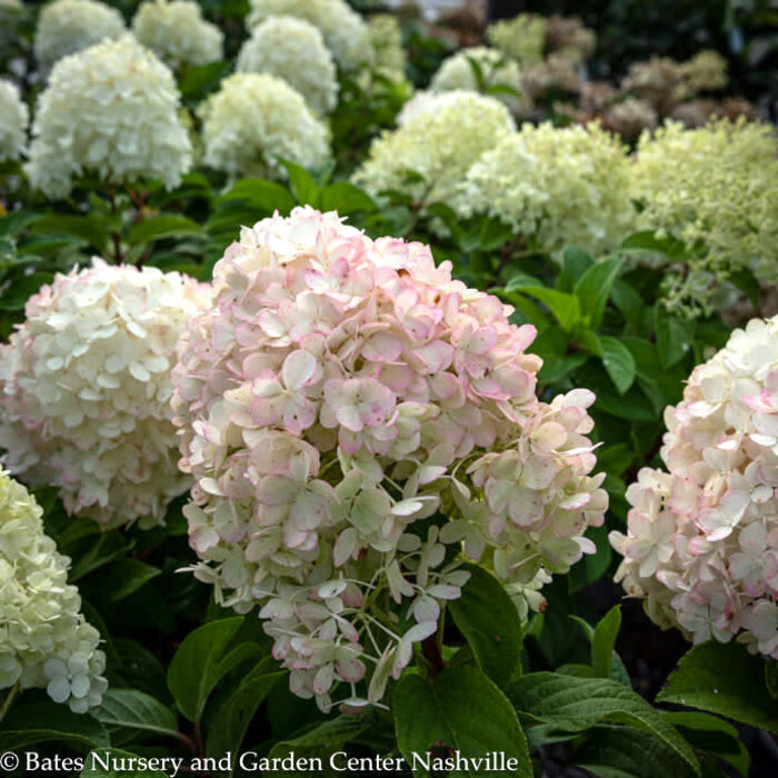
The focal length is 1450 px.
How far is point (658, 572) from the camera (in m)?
0.672
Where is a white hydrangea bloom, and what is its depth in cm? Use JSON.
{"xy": [555, 186], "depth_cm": 100.6}
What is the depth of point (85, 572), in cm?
78.1
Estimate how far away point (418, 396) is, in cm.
58.3
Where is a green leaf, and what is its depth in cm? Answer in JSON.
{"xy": [592, 708], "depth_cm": 63.5}
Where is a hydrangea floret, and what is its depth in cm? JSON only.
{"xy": [369, 447], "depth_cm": 57.2}
